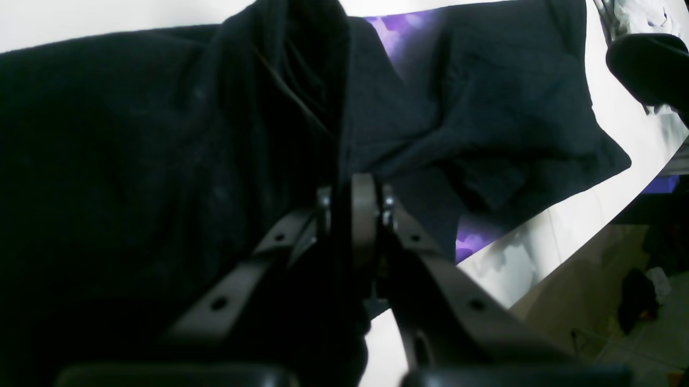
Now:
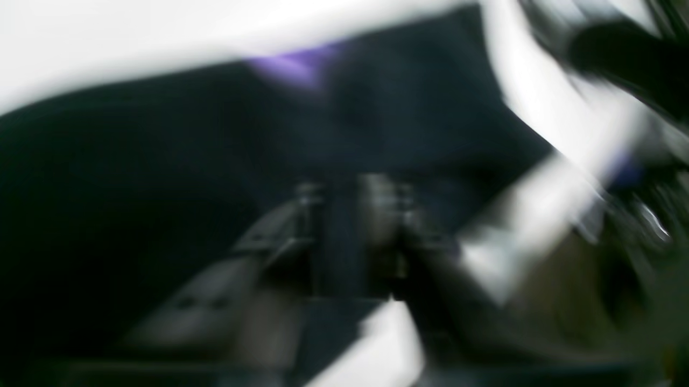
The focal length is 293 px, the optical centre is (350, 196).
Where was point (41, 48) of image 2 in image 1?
out of view
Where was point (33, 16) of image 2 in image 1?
out of view
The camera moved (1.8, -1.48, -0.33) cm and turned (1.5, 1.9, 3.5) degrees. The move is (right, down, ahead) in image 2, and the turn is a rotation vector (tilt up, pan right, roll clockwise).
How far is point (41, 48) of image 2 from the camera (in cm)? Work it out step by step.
Match in image 1: out of view, so can't triangulate
Estimated depth: about 10.7 cm
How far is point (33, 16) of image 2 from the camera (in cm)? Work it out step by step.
Match in image 1: out of view, so can't triangulate
Estimated depth: about 10.6 cm
